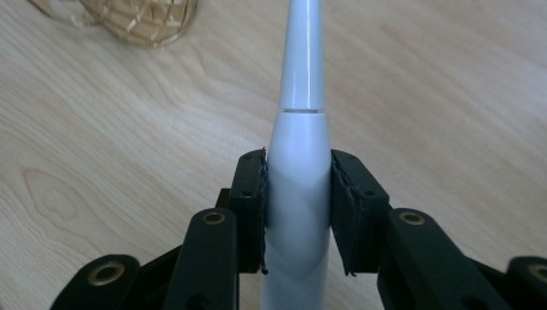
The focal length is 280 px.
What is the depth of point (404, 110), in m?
0.182
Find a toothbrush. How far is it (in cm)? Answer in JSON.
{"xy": [298, 154], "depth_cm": 8.6}
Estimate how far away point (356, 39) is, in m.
0.196
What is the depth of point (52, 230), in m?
0.164
